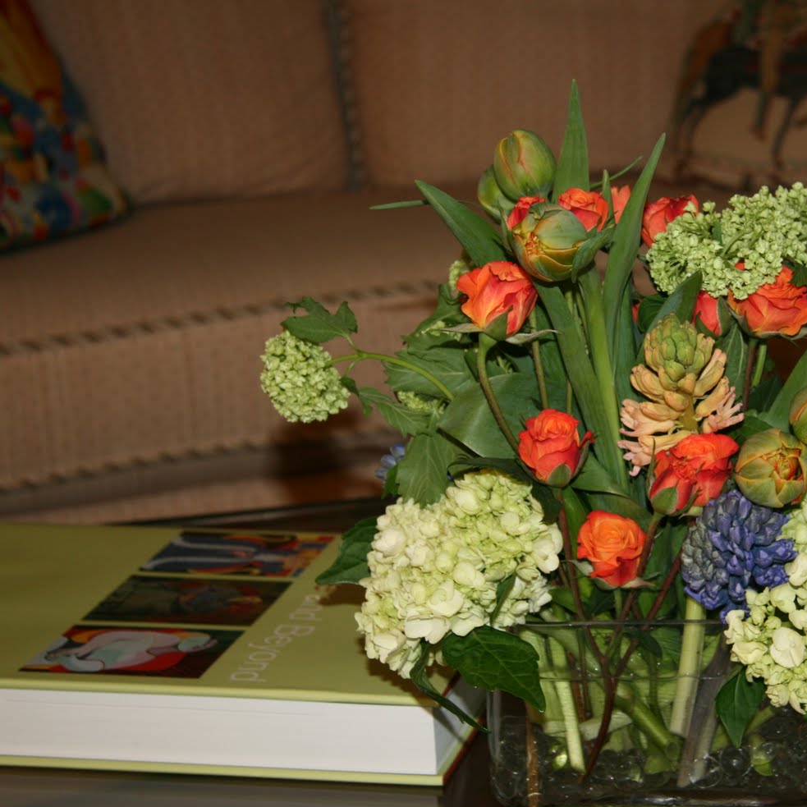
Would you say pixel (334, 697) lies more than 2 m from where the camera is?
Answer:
nope
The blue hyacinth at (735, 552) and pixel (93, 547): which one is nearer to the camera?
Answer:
The blue hyacinth at (735, 552) is the nearer one.
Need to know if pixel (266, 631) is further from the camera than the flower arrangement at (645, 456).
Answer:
yep
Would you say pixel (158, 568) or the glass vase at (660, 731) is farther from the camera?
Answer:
Pixel (158, 568) is farther.
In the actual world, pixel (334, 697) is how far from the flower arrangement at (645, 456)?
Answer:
It comes to 26.3 cm.
